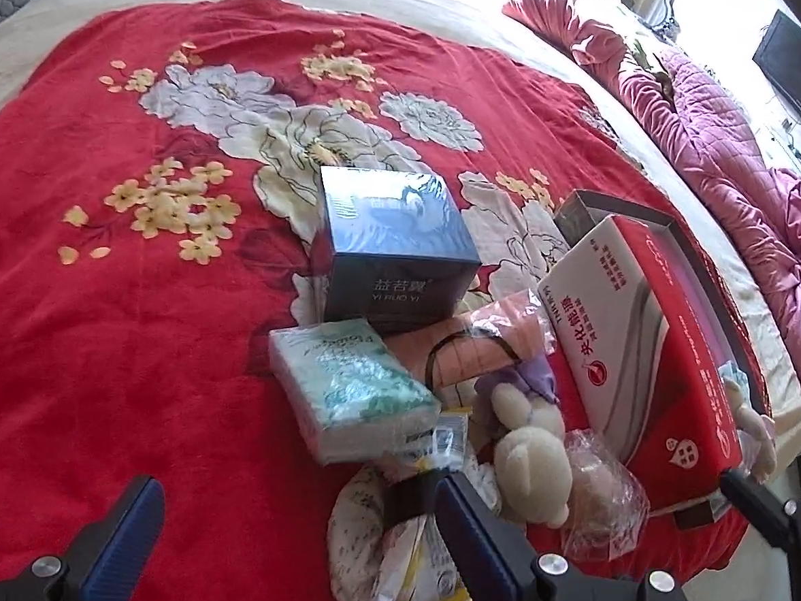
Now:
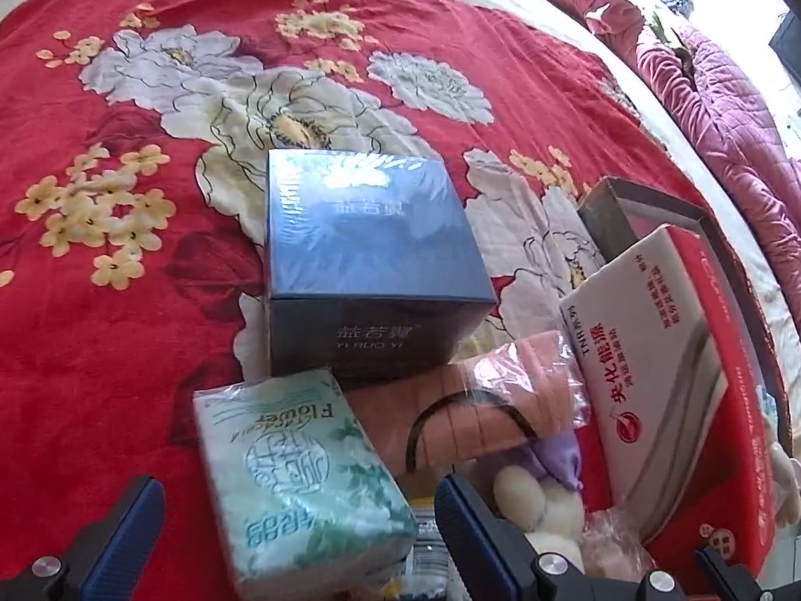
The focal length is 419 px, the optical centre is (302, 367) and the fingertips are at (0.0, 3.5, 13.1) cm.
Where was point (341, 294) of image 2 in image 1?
[379, 255]
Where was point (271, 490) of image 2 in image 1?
[339, 376]
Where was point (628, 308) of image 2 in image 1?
[588, 281]
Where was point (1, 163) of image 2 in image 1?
[82, 166]
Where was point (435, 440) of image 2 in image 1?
[446, 365]
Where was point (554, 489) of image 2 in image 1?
[537, 400]
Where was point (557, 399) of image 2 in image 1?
[531, 332]
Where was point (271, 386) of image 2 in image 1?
[326, 326]
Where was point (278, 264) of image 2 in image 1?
[333, 236]
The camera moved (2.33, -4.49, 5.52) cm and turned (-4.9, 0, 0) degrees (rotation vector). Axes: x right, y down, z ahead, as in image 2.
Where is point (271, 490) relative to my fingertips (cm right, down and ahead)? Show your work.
Same point in image 1: (339, 376)
Lens distortion: small
With the camera's turn undone = (339, 376) rotated by (4.9, 0, 0) degrees = (339, 340)
Parallax in y = 340 - 490 = -150 px
Pixels from centre = 340 - 367 = -27 px
Depth = (focal length · move down - pixels from centre · move ahead) / parallax = (419 · (-4.49) - (-27) · 5.52) / (-150) = (-1881.31 - (-149.04)) / (-150) = -1732.27 / (-150) = 11.5 cm
Right of the camera = (x - centre x) · depth / focal length = (271 - 302) · 11.5 / 419 = -0.9 cm
Down from the camera = (y - centre y) · depth / focal length = (490 - 367) · 11.5 / 419 = 3.4 cm
Offset = (right, down, depth) - fingertips = (-0.9, 3.4, 11.5) - (0.0, 3.5, 13.1) = (-0.9, -0.1, -1.6) cm
If I closed now, would that point be between the fingertips? yes
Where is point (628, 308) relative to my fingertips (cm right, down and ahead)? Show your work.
Same point in image 1: (588, 281)
Lens distortion: too large to triangulate
Depth ≈ 15.6 cm
Right of the camera ≈ 15.8 cm
Down from the camera ≈ -2.9 cm
Offset = (right, down, depth) - fingertips = (15.8, -2.9, 15.6) - (0.0, 3.5, 13.1) = (15.8, -6.4, 2.5) cm
If I closed now, would that point be between the fingertips? no
